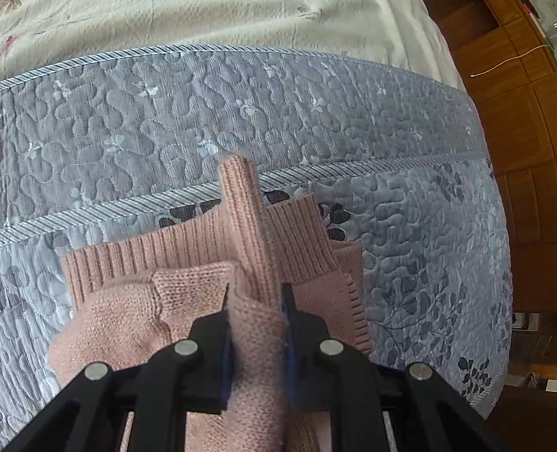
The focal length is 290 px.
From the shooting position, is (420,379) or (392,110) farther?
(392,110)

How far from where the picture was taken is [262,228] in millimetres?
136

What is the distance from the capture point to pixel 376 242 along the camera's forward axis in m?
0.325

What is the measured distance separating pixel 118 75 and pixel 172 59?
0.191 ft

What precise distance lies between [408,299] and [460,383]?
0.812 ft

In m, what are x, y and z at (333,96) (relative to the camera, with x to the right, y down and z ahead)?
(0.067, -0.153, 0.321)

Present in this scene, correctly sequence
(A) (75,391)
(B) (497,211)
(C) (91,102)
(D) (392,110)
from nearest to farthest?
(A) (75,391)
(C) (91,102)
(D) (392,110)
(B) (497,211)

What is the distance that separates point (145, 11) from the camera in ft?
0.739

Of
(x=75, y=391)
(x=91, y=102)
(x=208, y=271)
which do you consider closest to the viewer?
(x=75, y=391)

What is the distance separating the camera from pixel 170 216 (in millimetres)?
250

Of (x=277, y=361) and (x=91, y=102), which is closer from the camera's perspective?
(x=277, y=361)

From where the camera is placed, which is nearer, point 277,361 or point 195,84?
point 277,361

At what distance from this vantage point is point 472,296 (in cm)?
41.4

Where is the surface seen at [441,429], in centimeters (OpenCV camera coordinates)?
(3.9, 4.7, 4.8)

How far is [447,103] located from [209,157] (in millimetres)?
463

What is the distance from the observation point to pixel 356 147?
323 mm

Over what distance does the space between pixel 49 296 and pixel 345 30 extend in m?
0.488

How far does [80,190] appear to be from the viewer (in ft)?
0.719

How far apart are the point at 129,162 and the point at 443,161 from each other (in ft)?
1.413

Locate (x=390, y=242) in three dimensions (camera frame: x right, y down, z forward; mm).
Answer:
(132, 20, 328)

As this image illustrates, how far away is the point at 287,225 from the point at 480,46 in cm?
159.1

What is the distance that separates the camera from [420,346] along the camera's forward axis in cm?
34.3

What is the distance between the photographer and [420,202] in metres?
0.351
